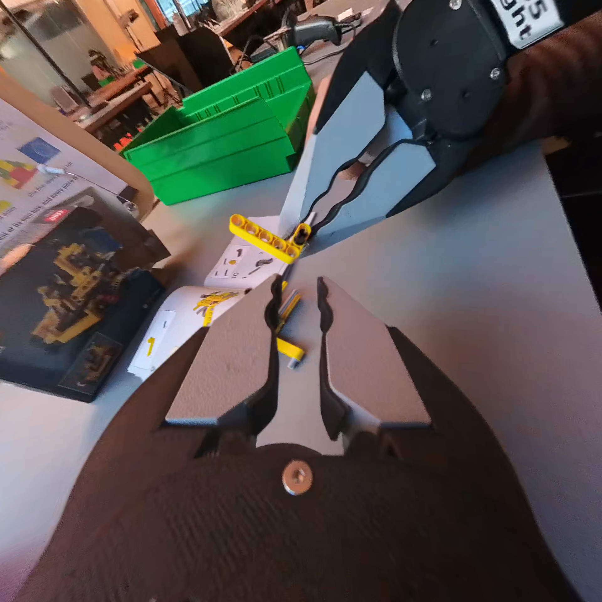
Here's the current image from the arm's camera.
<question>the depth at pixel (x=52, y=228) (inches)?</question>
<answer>8.2 in.</answer>
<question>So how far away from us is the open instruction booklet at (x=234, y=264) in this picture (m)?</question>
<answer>0.293 m.</answer>
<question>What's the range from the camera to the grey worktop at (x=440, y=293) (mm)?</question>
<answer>187 mm.</answer>
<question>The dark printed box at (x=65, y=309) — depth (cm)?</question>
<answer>22.2 cm.</answer>
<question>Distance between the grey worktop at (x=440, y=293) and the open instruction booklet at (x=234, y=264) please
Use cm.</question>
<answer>21.2 cm.</answer>
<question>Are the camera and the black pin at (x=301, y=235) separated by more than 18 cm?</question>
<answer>No.</answer>
